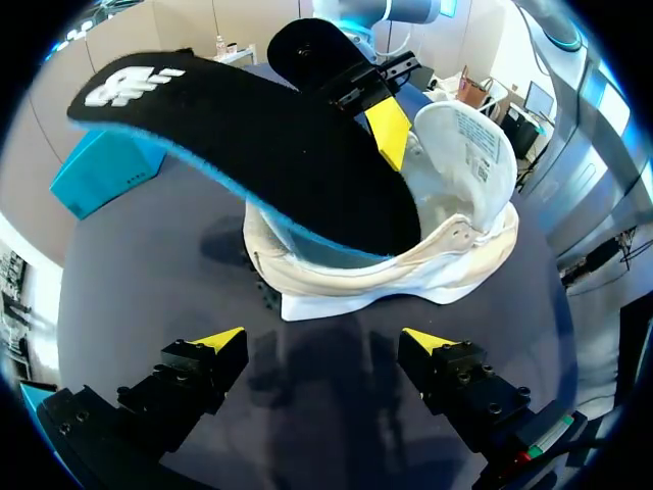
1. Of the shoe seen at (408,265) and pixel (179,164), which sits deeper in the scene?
pixel (179,164)
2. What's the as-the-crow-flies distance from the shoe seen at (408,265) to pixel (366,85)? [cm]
12.9
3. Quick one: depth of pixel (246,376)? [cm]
16.1
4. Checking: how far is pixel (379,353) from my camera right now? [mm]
172
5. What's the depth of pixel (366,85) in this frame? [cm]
12.0
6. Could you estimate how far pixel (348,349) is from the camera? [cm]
17.5
